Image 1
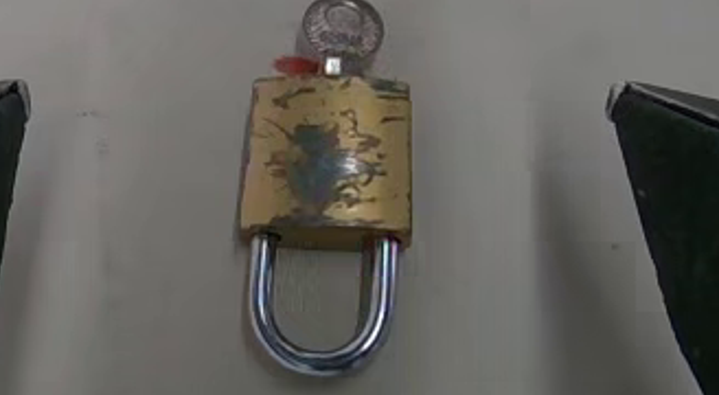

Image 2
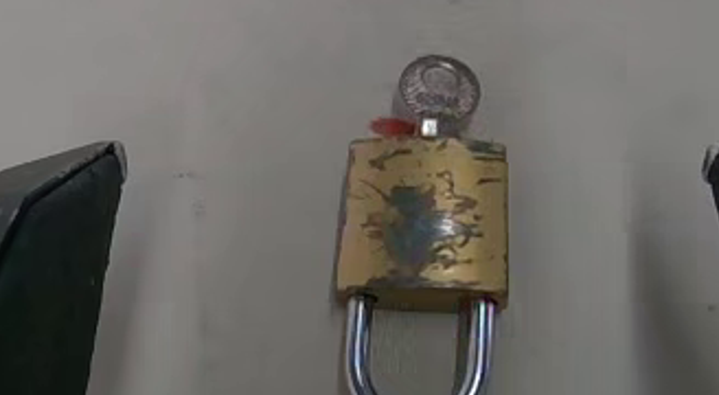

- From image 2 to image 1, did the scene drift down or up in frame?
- Up
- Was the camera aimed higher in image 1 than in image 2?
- No
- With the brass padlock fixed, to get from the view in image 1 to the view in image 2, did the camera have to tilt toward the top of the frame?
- Yes
